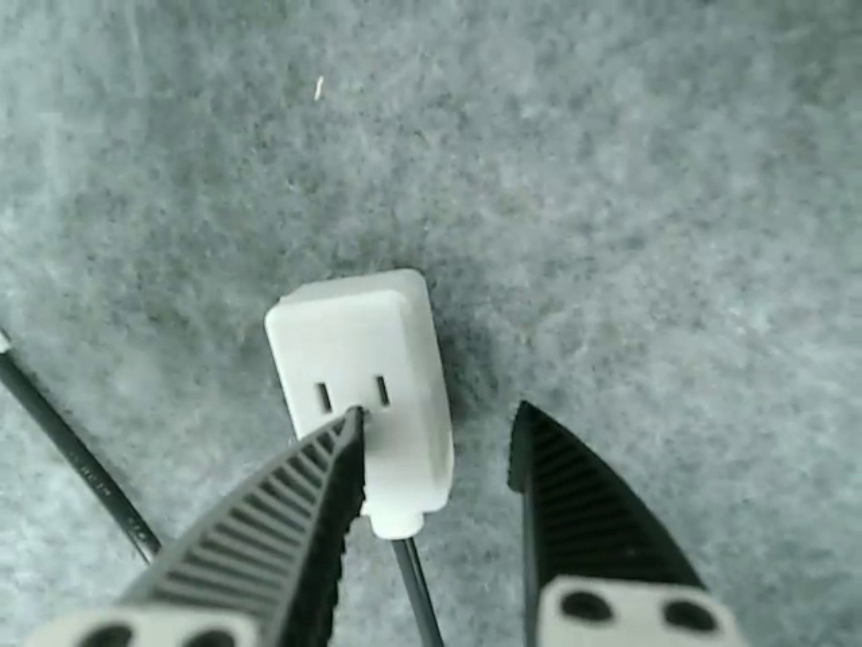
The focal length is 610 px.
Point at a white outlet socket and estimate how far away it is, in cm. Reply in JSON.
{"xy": [361, 365], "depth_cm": 13.8}
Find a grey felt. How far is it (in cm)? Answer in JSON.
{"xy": [647, 202], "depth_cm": 12.4}
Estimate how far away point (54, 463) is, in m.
0.17
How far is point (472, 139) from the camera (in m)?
0.12
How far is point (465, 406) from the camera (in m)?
0.15
